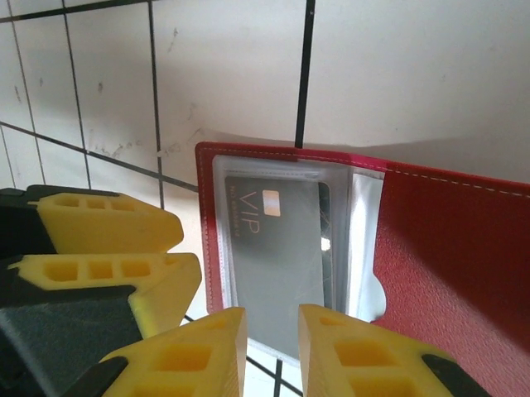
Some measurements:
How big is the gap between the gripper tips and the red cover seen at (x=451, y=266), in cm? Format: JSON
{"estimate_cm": 6.4}

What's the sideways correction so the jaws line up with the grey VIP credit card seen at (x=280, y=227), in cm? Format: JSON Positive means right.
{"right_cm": 0.5}

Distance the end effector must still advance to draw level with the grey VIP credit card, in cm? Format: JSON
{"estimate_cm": 5.6}

